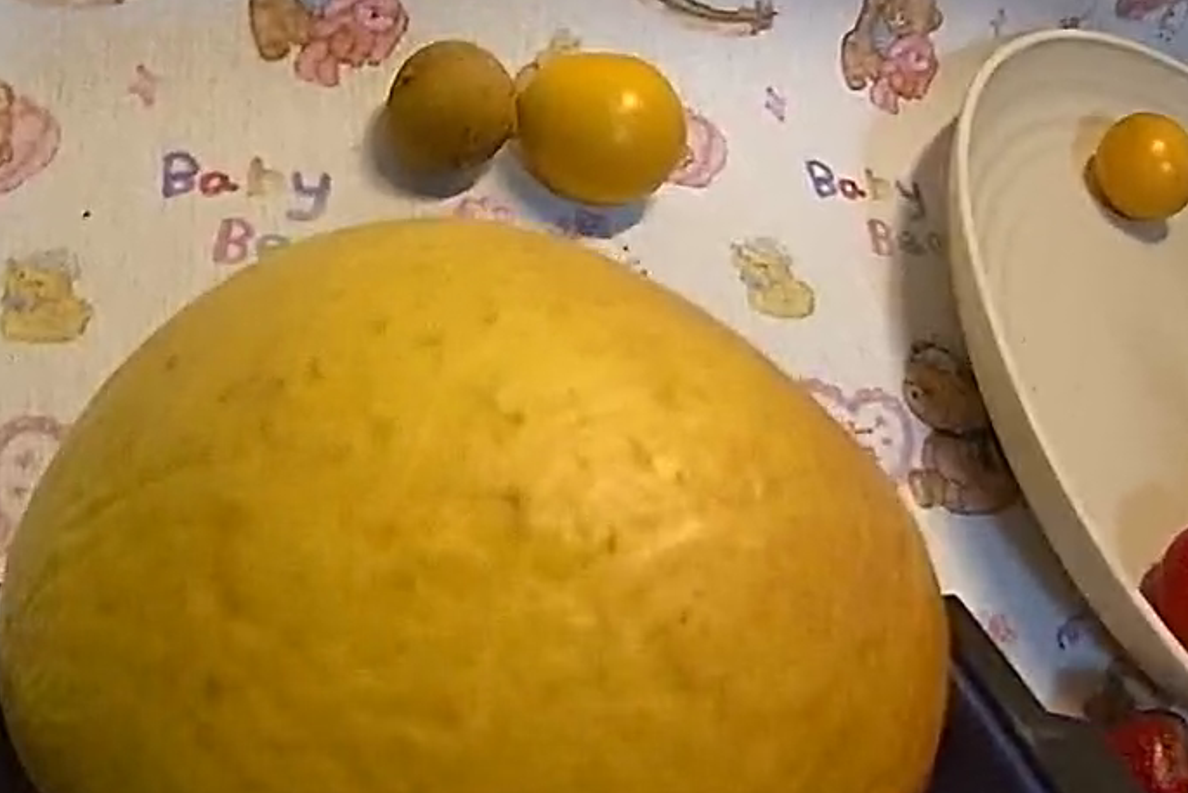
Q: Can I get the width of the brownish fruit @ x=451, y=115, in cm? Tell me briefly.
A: From the image, the width of the brownish fruit @ x=451, y=115 is estimated at 2.6 cm.
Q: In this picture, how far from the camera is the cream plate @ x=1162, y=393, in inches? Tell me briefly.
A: In camera coordinates, the cream plate @ x=1162, y=393 has a depth of 7.9 in.
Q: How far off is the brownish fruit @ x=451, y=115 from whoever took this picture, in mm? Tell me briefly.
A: Seen from the camera, the brownish fruit @ x=451, y=115 lies at a depth of 181 mm.
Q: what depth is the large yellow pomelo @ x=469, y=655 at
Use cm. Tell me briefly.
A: In camera coordinates, the large yellow pomelo @ x=469, y=655 has a depth of 6.1 cm.
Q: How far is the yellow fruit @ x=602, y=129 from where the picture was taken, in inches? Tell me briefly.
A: Relative to the camera, the yellow fruit @ x=602, y=129 sits at a depth of 7.2 in.
